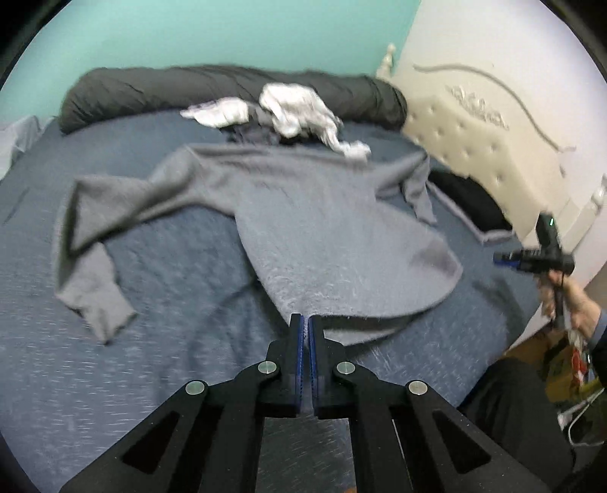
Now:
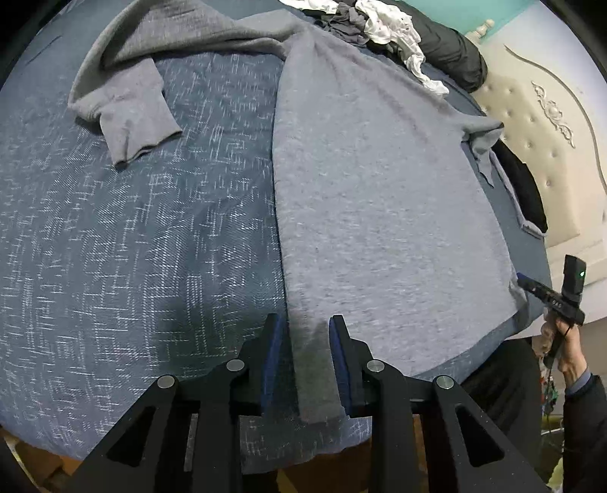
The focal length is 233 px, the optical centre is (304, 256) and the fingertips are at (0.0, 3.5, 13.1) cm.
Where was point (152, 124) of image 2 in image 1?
[117, 310]
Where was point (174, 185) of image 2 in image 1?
[142, 354]
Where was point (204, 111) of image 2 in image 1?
[147, 289]
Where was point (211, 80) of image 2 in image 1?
[146, 256]
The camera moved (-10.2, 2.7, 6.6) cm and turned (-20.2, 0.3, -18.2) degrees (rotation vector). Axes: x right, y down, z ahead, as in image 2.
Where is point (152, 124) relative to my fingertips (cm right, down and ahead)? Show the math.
Same point in image 1: (117, 310)
Lens distortion: too large to triangulate
Depth by eye ≈ 14.4 cm
Right of the camera ≈ -13.0 cm
Down from the camera ≈ -11.2 cm
Offset = (right, down, depth) − fingertips = (-13.0, -11.2, 14.4) − (0.0, 3.5, 13.1) = (-13.0, -14.7, 1.3) cm
Is that point where the fingertips would close? no
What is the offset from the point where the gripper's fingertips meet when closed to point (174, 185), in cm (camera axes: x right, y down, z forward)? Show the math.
Same point in image 1: (142, 354)
Lens distortion: too large to triangulate
Depth by eye ≈ 14.6 cm
Right of the camera ≈ -9.5 cm
Down from the camera ≈ -5.2 cm
Offset = (right, down, depth) − fingertips = (-9.5, -5.2, 14.6) − (0.0, 3.5, 13.1) = (-9.5, -8.7, 1.5) cm
Is that point where the fingertips would close? no
